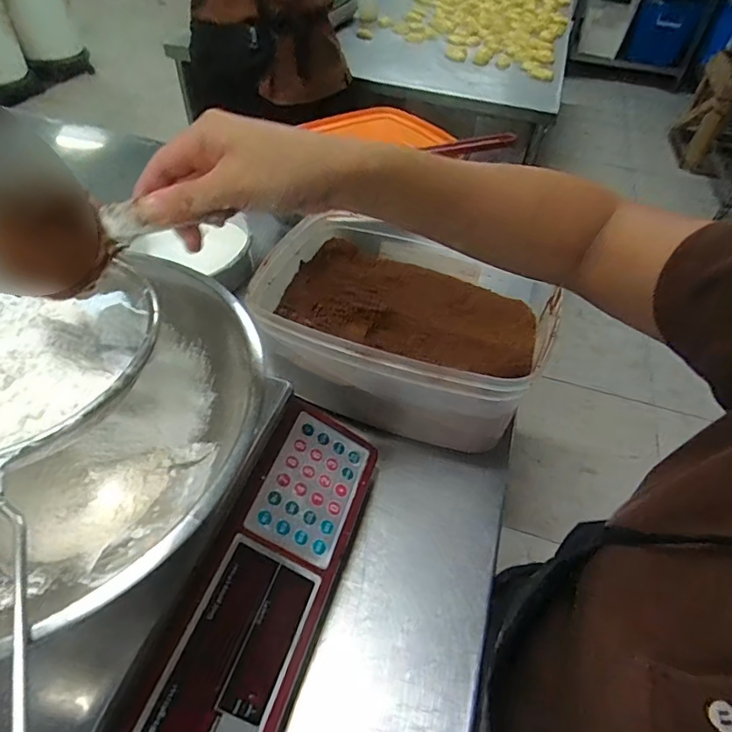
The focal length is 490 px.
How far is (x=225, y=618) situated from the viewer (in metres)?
0.354

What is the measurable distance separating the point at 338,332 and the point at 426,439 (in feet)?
0.535

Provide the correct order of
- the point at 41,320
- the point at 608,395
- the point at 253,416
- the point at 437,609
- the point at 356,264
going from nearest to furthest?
the point at 253,416 < the point at 41,320 < the point at 437,609 < the point at 356,264 < the point at 608,395

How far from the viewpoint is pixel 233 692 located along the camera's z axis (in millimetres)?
337

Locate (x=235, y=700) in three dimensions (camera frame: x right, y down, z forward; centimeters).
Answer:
(-8.8, 22.7, 33.5)

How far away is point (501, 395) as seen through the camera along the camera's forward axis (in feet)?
1.427

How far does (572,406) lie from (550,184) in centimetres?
132.9

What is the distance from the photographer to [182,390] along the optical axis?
0.399 m

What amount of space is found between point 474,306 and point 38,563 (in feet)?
1.566

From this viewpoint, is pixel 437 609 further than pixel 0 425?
Yes

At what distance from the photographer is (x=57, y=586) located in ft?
1.008

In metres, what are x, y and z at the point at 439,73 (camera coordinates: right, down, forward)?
(0.198, -0.791, 1.338)

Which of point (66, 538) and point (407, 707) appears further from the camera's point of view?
point (407, 707)

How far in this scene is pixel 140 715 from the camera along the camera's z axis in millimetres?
305

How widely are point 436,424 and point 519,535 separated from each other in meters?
0.968

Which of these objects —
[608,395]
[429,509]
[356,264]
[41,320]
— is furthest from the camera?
[608,395]

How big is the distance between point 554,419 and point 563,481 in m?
0.189

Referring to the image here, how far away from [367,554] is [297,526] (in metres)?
0.081

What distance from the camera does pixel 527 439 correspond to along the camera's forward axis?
4.867ft

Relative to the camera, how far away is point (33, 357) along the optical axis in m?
0.315

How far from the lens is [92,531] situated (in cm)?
33.6

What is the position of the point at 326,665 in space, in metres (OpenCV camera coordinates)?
(-0.032, 0.238, 0.393)

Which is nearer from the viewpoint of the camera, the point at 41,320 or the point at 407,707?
the point at 41,320
